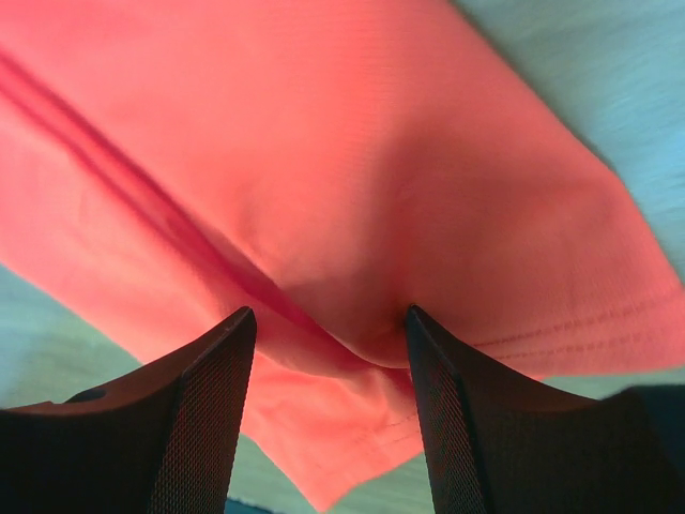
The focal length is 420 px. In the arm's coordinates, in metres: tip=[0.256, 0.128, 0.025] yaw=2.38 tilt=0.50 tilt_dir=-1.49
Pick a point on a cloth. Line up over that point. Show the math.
Cloth: pixel (324, 165)
Where the gripper would land: (335, 304)
Error right in the picture ≈ -0.004 m
Error up in the picture ≈ 0.052 m
Picture right, in the arm's axes = (cos(yaw), sin(yaw)) = (cos(2.38), sin(2.38)) = (-0.724, 0.690)
Picture up, in the arm's axes = (-sin(yaw), cos(yaw)) = (-0.690, -0.724)
Move = error right × picture right + error up × picture up = -0.004 × (-0.724, 0.690) + 0.052 × (-0.690, -0.724) = (-0.033, -0.040) m
Target = tip + move = (0.256, 0.128) + (-0.033, -0.040) = (0.223, 0.088) m
Distance to move = √((-0.033)² + (-0.040)²) = 0.052 m
Lined up before moving (within 0.02 m)? 0.052 ≥ 0.02, so no
